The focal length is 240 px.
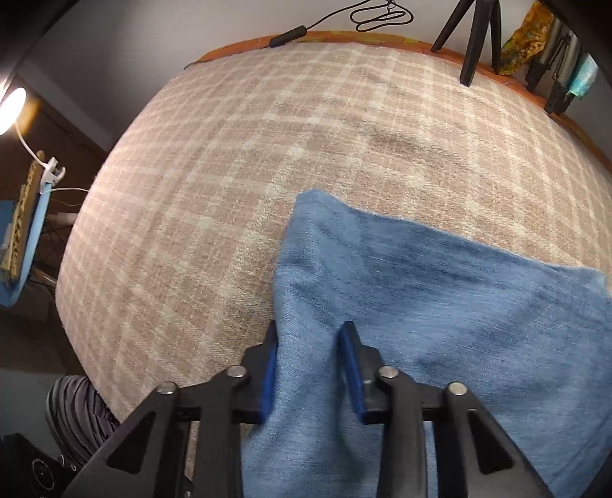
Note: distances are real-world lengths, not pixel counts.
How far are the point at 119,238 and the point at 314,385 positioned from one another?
247mm

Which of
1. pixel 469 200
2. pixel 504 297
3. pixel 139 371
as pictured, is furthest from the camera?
pixel 139 371

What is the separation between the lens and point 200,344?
14.4 centimetres

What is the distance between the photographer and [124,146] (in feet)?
0.85

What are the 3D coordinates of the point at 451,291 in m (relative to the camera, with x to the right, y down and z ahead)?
(0.081, 0.015, 0.111)

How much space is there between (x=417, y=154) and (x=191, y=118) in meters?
0.25

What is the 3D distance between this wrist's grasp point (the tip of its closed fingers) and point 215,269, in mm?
75

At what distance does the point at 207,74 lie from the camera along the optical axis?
25.8cm

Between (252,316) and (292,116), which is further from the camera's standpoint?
(292,116)

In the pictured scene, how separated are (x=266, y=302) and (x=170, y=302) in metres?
0.08

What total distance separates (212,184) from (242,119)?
3.10 inches

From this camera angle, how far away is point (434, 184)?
13.7 cm

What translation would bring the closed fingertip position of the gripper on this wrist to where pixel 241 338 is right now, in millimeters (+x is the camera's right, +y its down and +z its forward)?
(-41, 9, 10)

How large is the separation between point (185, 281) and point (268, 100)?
0.615ft

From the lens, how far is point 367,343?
0.11 metres

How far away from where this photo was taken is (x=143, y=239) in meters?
0.18

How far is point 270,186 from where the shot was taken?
0.16 metres

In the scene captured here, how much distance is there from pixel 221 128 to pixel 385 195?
172mm

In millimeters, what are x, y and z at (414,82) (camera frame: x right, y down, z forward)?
(110, -182, 163)

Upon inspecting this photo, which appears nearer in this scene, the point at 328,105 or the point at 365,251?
the point at 365,251

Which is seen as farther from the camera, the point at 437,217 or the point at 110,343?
the point at 110,343

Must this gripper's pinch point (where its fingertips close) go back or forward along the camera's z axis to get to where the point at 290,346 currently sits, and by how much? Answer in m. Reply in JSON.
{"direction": "back", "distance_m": 0.036}

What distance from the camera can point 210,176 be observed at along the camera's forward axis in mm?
180

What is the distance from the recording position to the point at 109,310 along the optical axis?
18.0 centimetres

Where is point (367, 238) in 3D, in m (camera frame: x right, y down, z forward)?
(0.035, -0.015, 0.129)

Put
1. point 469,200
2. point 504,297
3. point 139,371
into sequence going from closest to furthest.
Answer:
1. point 504,297
2. point 469,200
3. point 139,371

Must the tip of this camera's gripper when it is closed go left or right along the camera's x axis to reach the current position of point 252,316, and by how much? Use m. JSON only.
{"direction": "left", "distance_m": 0.033}
